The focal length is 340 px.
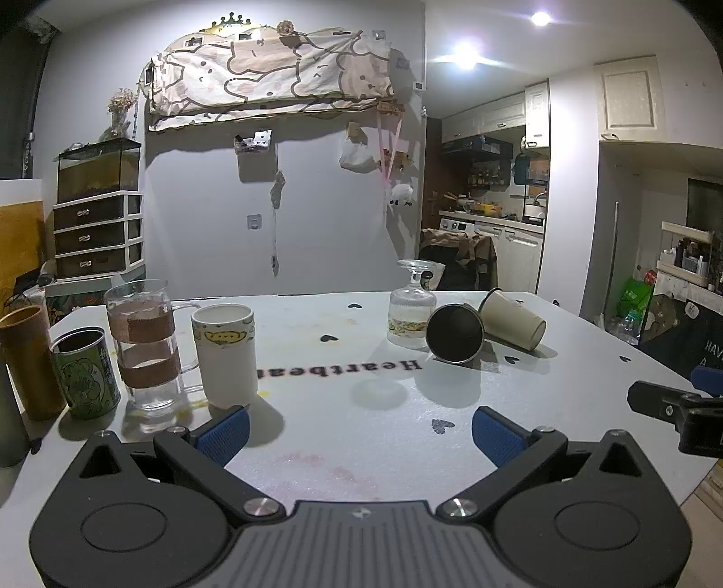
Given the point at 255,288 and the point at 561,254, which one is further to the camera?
the point at 561,254

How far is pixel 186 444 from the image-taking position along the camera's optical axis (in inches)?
3.25

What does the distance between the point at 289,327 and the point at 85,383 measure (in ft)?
1.128

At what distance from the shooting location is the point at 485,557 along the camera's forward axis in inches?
1.78

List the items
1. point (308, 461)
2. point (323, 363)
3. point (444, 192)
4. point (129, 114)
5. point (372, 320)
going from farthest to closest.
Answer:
1. point (444, 192)
2. point (129, 114)
3. point (372, 320)
4. point (323, 363)
5. point (308, 461)

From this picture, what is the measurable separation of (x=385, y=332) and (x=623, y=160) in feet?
6.468

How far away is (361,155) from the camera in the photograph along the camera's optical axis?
46.61 inches

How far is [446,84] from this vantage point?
2.100 metres

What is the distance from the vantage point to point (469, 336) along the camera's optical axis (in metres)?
0.440

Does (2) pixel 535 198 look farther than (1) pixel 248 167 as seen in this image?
Yes

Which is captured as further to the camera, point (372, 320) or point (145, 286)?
point (372, 320)

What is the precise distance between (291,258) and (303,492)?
1.148m

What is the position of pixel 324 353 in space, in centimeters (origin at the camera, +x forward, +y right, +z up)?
(47.2, -5.1, -3.2)

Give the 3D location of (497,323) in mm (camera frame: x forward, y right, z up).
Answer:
(517, 221, 12)

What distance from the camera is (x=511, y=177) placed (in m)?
2.733

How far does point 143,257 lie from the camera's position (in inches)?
44.32

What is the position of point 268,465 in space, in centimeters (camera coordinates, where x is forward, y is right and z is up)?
(26.1, -7.8, -11.3)

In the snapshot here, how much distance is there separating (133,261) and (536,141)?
240.8 cm

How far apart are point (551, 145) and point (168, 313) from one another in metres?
2.293

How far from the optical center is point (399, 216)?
4.318 ft

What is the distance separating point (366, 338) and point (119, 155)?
107.0 cm

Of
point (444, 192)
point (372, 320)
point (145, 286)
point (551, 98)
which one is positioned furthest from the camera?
point (444, 192)

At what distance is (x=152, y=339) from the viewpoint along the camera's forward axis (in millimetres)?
291
